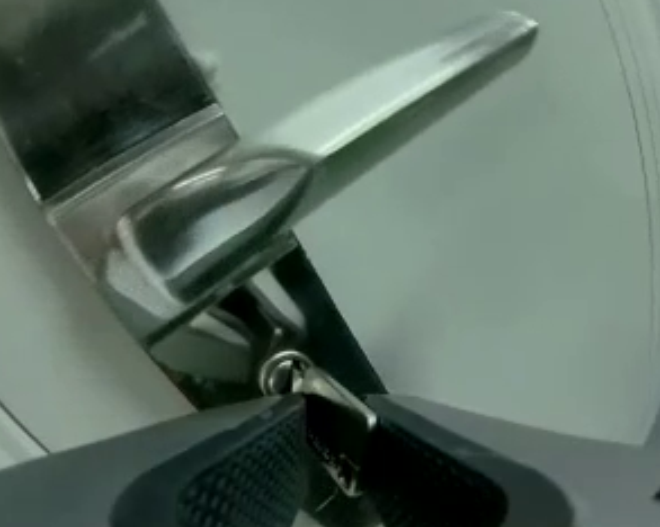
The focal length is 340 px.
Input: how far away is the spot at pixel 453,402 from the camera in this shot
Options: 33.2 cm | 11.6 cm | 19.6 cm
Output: 19.6 cm
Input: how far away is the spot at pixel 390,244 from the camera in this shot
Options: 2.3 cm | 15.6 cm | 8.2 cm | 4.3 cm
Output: 15.6 cm
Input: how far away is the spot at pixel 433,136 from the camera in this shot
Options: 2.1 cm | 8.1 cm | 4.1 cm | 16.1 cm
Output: 16.1 cm
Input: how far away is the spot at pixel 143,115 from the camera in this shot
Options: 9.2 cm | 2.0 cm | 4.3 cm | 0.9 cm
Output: 9.2 cm
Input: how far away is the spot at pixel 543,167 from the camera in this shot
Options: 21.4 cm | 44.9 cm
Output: 21.4 cm
